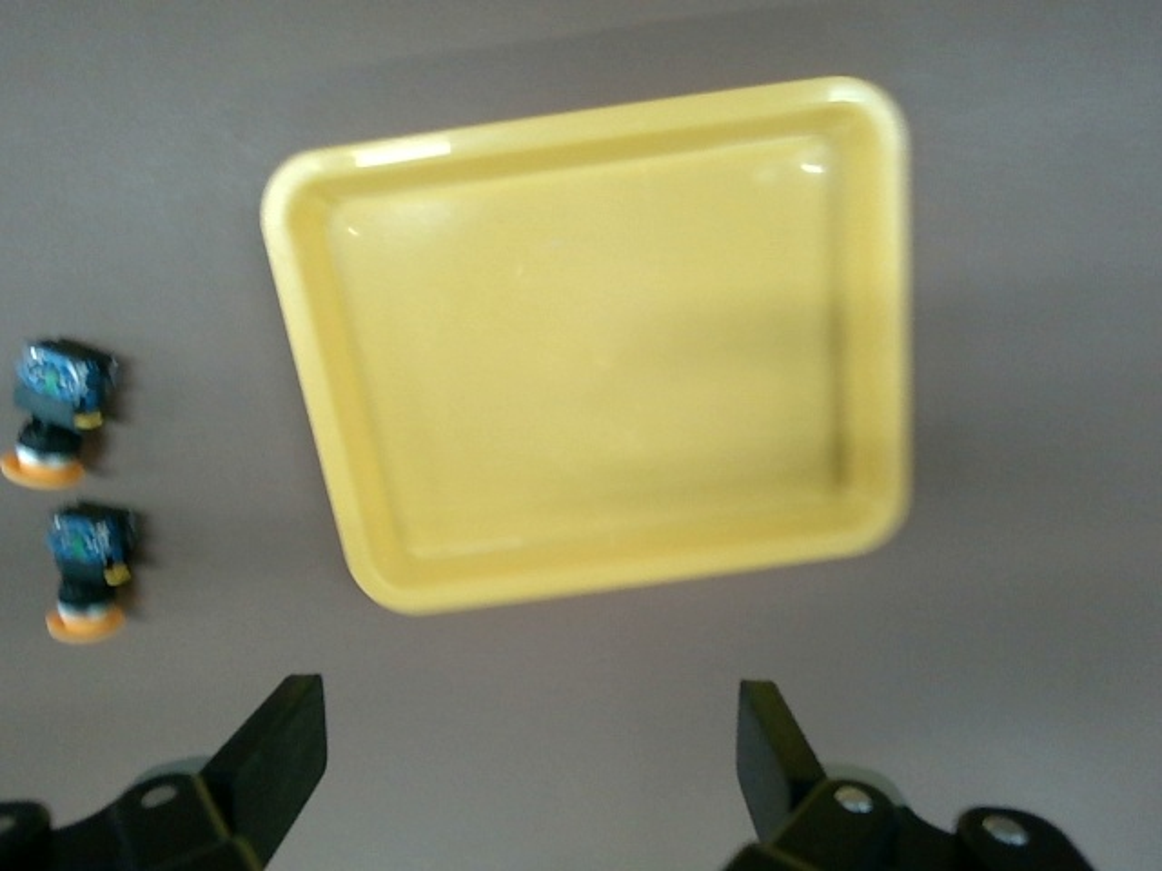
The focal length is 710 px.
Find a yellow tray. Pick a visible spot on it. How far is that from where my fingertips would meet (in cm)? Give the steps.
Where the fingertips would meet: at (539, 693), depth ≈ 16.4 cm
Yellow tray: at (600, 345), depth ≈ 40.8 cm
Forward = object depth - fingertip depth = 40.8 - 16.4 = 24.4 cm
Right of the fingertips ≈ 1.9 cm
Down from the fingertips ≈ -11.3 cm
Straight-line distance = √(forward² + right² + down²) = √(24.4² + 1.9² + (-11.3)²) = 27.0 cm
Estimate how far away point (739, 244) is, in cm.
39.5
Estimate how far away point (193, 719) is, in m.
0.473
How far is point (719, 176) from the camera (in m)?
0.384
